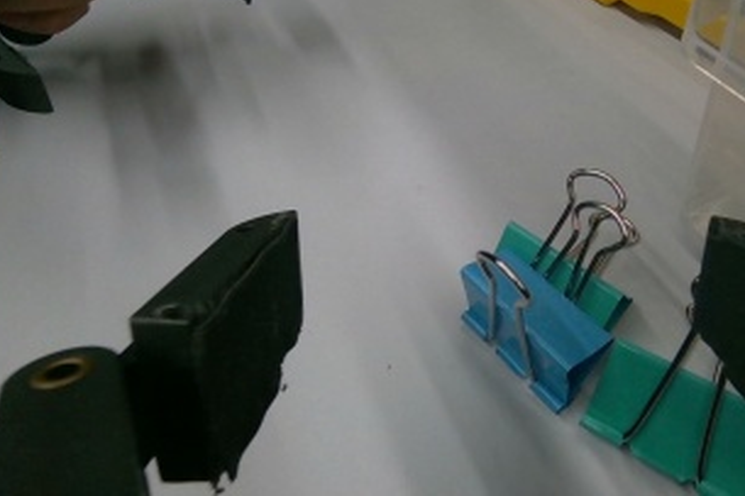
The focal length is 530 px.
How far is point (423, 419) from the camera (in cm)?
15.5
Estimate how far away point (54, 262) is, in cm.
21.2
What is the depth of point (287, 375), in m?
0.169
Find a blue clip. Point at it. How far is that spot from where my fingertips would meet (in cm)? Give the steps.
Where the fingertips would meet: pixel (488, 233), depth ≈ 11.2 cm
Blue clip: pixel (553, 343), depth ≈ 13.8 cm
Forward = object depth - fingertip depth = 13.8 - 11.2 = 2.6 cm
Right of the fingertips ≈ 1.9 cm
Down from the fingertips ≈ 3.0 cm
Total distance = sqrt(forward^2 + right^2 + down^2) = sqrt(2.6^2 + 1.9^2 + 3.0^2) = 4.4 cm
